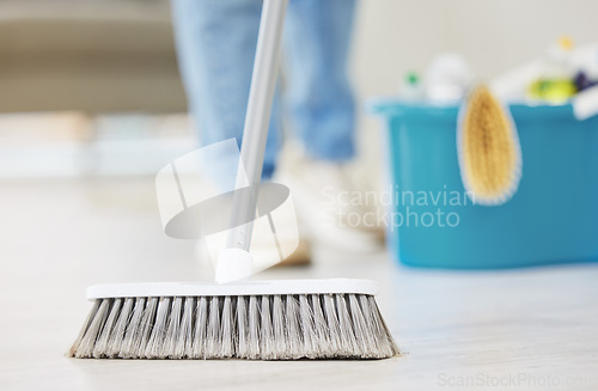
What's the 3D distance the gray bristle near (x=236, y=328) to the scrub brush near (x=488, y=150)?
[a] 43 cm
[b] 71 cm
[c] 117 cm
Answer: [a]
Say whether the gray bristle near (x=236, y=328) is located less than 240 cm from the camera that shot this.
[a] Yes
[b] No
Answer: [a]
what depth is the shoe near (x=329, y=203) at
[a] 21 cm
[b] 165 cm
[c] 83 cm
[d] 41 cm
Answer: [b]
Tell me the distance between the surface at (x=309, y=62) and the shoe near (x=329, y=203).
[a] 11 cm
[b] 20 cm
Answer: [b]
